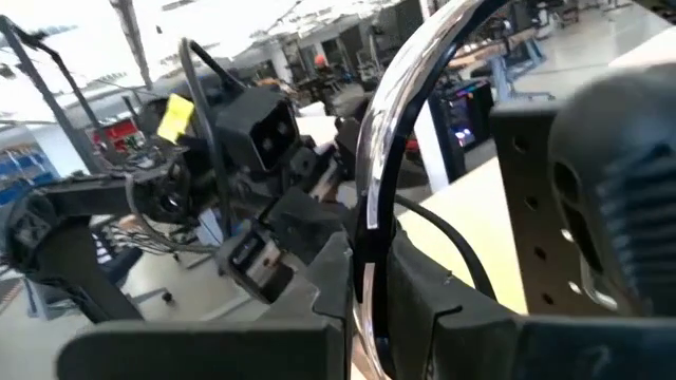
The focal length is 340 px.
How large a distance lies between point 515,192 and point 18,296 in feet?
17.921

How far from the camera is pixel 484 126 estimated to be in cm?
317.8

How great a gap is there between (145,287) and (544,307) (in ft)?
10.674

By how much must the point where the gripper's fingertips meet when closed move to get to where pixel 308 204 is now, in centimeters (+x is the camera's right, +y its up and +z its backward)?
(-3.0, 0.8, -12.0)

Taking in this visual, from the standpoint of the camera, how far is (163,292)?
2647 mm

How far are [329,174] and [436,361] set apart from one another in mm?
213

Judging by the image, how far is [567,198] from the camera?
0.370 feet

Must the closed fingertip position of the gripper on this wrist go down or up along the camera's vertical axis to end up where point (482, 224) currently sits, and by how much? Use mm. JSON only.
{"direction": "down", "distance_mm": 68}

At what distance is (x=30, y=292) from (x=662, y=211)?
2.811 metres

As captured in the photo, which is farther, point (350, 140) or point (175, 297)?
point (175, 297)

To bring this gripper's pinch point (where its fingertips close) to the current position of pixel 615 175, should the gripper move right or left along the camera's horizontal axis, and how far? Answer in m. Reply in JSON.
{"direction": "right", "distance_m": 0.068}

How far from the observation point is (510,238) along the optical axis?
0.729 meters

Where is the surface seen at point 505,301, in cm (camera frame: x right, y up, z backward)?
(28.7, -19.4, -58.3)

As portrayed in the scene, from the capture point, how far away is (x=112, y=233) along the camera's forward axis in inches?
74.35

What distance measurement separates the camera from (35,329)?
2916mm

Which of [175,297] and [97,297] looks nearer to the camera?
[97,297]

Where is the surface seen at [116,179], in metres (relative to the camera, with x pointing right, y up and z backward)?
(-0.246, 0.009, -0.377)

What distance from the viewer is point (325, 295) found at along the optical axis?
64 mm

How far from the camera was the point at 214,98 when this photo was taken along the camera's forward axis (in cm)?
27.3

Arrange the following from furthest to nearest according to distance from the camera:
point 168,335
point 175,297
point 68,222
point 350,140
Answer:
1. point 175,297
2. point 68,222
3. point 350,140
4. point 168,335

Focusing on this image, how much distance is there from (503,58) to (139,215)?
10.881ft

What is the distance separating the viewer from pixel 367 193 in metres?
0.093

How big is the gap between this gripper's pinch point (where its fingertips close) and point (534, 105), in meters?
0.077

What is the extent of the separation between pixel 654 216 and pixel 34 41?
2819 millimetres

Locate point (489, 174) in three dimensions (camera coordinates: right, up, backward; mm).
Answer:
(462, 42, -1040)

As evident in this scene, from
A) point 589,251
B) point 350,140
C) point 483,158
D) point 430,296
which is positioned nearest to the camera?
point 430,296
